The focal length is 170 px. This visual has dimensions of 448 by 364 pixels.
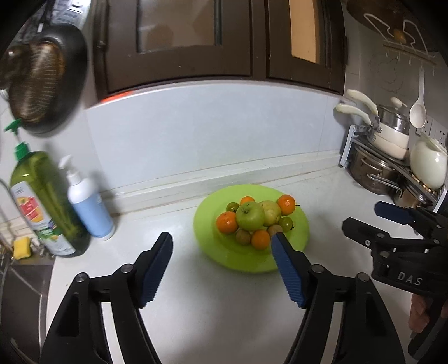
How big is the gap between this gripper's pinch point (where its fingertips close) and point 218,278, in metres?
0.156

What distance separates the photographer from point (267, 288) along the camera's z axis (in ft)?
0.747

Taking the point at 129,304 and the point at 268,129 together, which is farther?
the point at 268,129

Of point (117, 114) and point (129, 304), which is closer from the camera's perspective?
point (129, 304)

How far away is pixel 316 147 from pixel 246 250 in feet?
1.296

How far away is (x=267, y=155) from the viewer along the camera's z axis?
0.425 metres

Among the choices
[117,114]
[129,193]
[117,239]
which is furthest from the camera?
[129,193]

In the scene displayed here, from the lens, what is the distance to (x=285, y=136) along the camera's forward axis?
40.9cm

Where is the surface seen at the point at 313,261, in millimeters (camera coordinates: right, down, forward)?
(163, 127, 257)

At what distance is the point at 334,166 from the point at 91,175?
2.403ft

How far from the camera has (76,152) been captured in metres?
0.257

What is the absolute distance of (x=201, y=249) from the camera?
269 millimetres

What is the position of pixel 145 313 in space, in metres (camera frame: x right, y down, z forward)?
(-0.115, 0.183, 0.189)

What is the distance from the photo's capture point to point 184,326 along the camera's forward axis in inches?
7.13

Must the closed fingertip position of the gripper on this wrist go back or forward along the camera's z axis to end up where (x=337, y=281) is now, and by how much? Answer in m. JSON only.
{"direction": "back", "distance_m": 0.067}

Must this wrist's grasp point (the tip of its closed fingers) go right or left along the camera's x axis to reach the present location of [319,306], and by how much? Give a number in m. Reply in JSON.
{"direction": "right", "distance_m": 0.040}

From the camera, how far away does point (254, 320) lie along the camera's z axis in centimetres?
18.7

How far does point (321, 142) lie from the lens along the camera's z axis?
46.4cm

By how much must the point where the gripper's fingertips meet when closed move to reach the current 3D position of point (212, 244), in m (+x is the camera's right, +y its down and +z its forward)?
(-0.016, 0.057, 0.151)

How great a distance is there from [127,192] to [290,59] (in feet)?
1.773

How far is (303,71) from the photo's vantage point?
374 mm

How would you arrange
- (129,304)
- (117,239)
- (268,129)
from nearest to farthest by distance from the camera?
1. (129,304)
2. (117,239)
3. (268,129)

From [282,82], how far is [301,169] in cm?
25.6

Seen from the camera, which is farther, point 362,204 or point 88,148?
point 362,204

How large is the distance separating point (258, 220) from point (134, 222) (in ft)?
0.863

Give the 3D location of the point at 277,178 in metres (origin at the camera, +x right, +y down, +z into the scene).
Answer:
(0.154, -0.032, 0.461)

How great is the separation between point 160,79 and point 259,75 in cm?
24.0
